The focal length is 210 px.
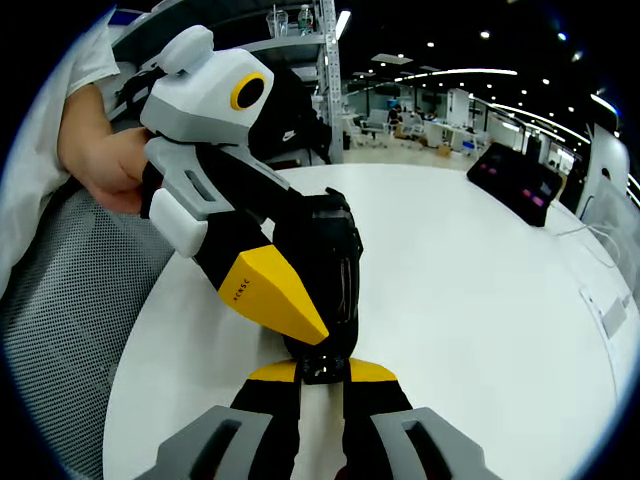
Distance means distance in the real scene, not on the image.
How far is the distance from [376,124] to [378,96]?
1103 mm

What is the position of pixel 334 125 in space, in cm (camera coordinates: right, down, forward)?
(5.2, -54.8, 78.5)

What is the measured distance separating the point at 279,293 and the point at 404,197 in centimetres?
31.0

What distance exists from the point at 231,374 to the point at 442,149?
4.443m

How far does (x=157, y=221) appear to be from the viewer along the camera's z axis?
67 millimetres

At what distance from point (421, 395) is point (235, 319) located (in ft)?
0.512

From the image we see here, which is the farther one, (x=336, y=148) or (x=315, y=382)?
(x=336, y=148)

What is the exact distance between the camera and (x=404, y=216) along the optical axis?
0.279 metres

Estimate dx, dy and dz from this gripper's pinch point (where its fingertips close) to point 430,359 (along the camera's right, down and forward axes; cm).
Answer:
(7.5, 1.5, 0.0)

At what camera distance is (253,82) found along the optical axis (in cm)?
8.0

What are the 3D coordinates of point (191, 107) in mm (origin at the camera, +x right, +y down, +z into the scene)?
(-59, -66, 65)

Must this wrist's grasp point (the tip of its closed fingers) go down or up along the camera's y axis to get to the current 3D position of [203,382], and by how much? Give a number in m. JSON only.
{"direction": "down", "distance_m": 0.034}

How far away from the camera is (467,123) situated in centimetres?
342.8

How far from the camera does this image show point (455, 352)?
0.411 feet

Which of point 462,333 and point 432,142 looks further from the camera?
point 432,142

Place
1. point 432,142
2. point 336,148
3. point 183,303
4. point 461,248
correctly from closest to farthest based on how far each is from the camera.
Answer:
1. point 183,303
2. point 461,248
3. point 336,148
4. point 432,142

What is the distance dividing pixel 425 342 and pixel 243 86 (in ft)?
0.663

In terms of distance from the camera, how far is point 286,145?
0.892 m

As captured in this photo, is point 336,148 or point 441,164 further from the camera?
point 441,164

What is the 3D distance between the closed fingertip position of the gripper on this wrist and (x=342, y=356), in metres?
0.012

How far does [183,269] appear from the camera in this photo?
215mm

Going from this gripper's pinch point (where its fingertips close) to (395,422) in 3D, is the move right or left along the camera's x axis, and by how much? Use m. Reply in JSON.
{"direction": "right", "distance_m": 0.017}

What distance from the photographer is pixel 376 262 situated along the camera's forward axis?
21.1 cm

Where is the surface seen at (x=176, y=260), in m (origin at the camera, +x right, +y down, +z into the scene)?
(-0.190, 0.009, 0.229)

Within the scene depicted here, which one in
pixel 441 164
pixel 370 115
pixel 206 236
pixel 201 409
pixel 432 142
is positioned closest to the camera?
pixel 206 236

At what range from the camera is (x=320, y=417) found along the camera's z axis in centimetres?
10.3
